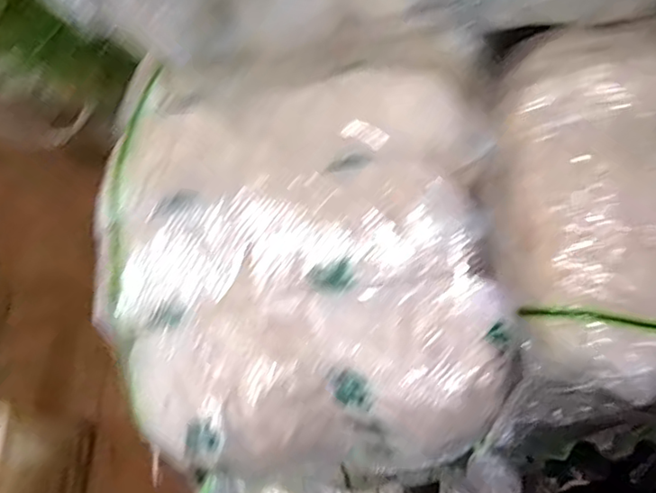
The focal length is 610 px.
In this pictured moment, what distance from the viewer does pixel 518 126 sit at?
429mm

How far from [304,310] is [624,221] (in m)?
0.203

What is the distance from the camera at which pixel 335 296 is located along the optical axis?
0.368 m

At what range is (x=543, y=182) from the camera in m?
0.401

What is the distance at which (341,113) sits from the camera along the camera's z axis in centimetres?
39.1

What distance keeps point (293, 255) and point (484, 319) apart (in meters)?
0.121

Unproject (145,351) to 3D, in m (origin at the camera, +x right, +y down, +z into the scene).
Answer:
(-0.115, 0.066, 0.387)

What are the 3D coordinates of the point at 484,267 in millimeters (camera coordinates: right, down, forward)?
(92, 12, 354)

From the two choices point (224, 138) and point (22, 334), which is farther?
point (22, 334)

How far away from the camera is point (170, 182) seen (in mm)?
406

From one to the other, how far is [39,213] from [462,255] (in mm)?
1497

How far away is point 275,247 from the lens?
379 mm

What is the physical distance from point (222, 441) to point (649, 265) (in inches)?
11.10

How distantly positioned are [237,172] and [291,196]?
42mm

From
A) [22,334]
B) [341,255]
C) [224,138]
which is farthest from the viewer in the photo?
[22,334]

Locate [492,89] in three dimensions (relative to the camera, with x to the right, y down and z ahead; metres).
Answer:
(0.120, -0.113, 0.443)

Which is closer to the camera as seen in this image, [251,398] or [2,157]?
[251,398]

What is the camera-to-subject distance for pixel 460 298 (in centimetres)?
35.2

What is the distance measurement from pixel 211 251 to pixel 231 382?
82 millimetres

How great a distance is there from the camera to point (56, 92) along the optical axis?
1.303 m

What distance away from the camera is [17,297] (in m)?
1.520

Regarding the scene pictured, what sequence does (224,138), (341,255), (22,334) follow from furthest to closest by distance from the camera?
(22,334) → (224,138) → (341,255)

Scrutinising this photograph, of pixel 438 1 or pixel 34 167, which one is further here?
pixel 34 167
